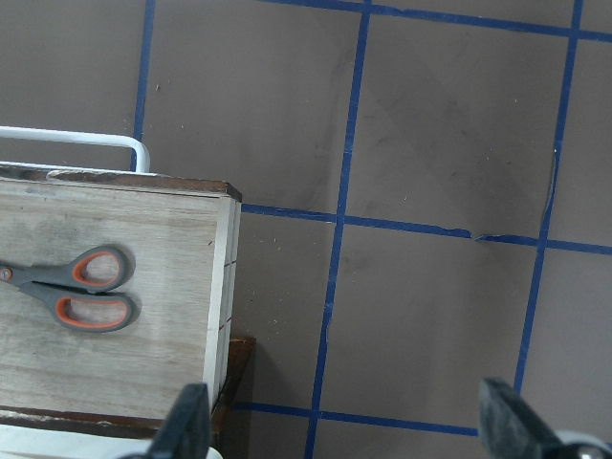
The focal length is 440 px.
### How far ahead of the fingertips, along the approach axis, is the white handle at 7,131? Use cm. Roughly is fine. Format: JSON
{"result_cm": 22}

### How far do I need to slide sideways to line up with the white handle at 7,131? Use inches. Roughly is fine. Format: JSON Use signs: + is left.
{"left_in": 11}

